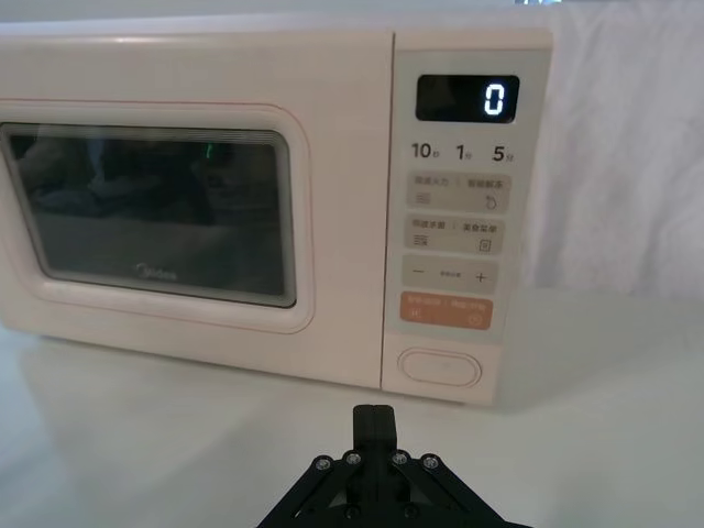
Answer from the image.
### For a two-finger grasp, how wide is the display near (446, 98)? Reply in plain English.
About 0.023 meters across.

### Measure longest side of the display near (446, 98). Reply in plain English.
0.053 meters end to end.

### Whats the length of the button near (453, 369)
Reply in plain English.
That's around 0.056 meters.

